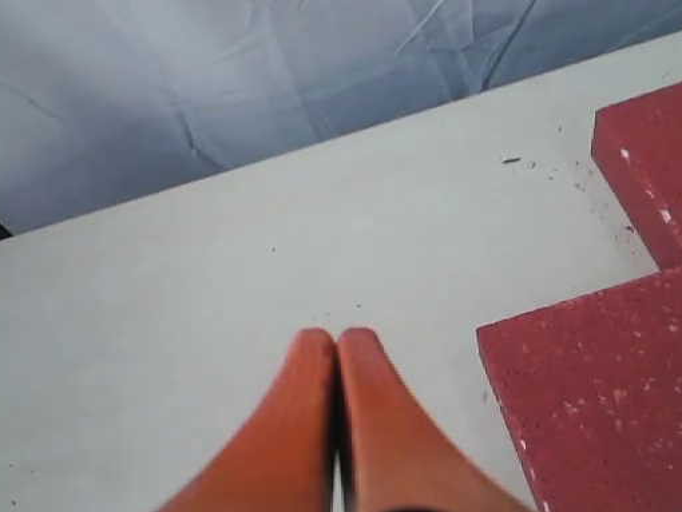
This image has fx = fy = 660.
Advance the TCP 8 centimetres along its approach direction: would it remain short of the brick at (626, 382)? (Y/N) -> Y
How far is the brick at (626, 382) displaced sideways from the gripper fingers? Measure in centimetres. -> 15.4 centimetres to the right, more or less.
